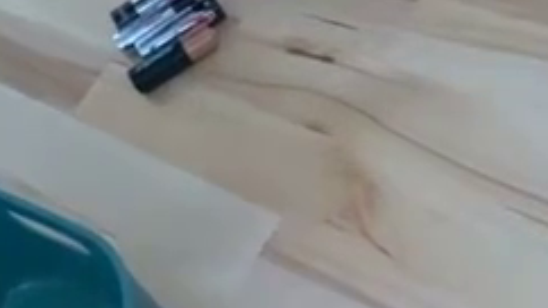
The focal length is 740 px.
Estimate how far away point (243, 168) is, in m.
0.35
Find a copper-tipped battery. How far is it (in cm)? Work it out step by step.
Position in the image: (170, 62)
Edge pixels: (134, 85), (215, 32)
Size in the image = sqrt((215 - 134)**2 + (85 - 32)**2) = 97 px
Real size ~ 5.1 cm
Depth = focal length * real size / size in the image = 740 * 5.1 / 97 = 38.9 cm
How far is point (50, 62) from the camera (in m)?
0.43
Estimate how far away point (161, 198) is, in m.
0.36
